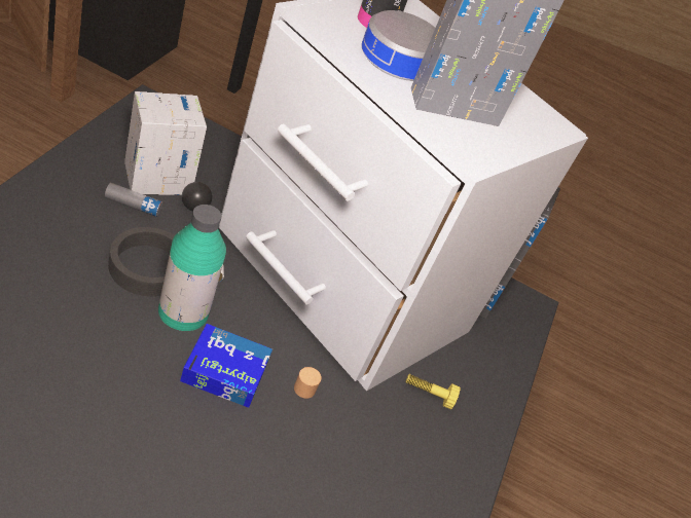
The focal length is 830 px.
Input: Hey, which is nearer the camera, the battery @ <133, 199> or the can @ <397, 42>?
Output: Looks like the can.
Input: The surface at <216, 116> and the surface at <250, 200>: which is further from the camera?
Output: The surface at <216, 116>, by depth.
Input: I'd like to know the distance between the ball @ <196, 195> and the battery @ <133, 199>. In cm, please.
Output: Looks like 8.0 cm.
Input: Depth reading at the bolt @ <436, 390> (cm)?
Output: I'd estimate 98.9 cm.
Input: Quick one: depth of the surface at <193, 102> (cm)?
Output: Its depth is about 107.9 cm.
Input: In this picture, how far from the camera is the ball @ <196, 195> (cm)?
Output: I'd say 108.3 cm.
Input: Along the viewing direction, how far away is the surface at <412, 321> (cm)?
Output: 91.7 cm or so.
